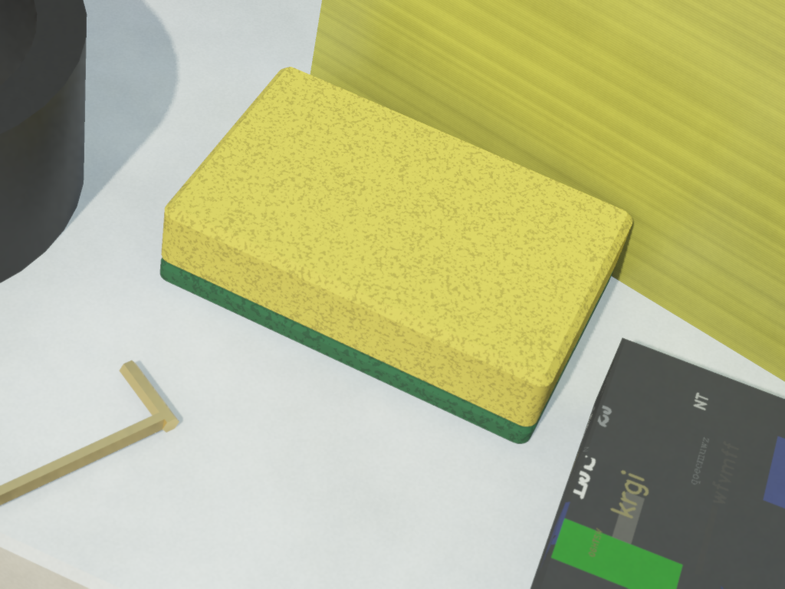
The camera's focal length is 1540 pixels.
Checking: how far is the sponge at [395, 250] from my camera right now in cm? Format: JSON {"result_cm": 36.3}
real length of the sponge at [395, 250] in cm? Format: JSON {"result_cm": 9.9}
